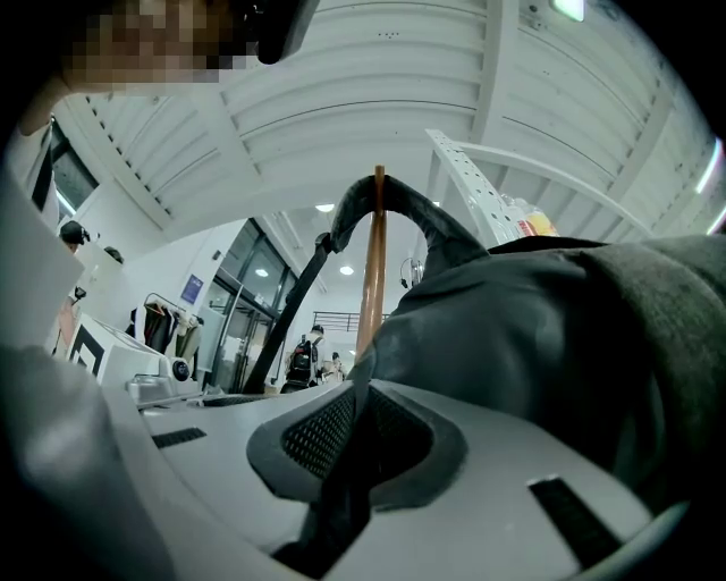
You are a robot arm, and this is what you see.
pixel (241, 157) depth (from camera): 41.9in
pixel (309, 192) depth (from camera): 47.3in
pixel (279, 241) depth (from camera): 164.6in
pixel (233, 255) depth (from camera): 123.9in
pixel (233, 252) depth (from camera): 123.5in
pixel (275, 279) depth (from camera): 178.7in
